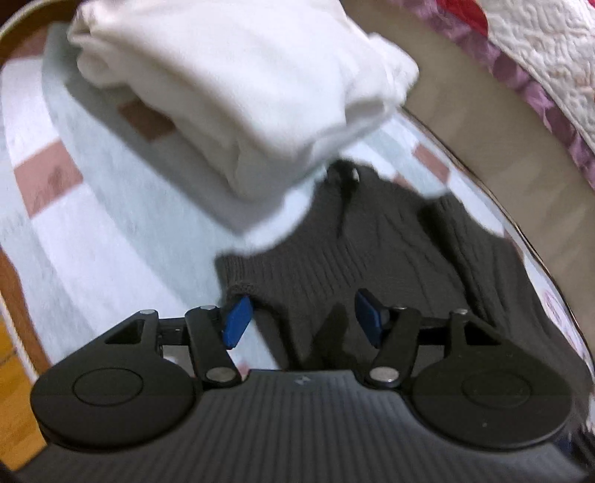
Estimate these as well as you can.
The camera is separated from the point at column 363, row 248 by 8.5 inches.
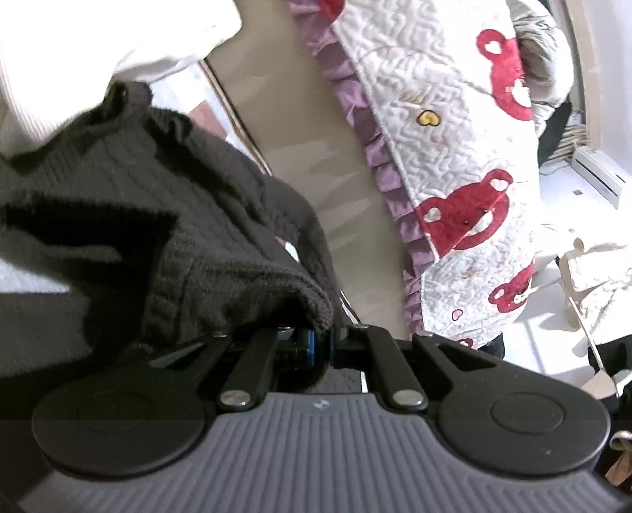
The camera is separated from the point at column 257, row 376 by 2.7 inches.
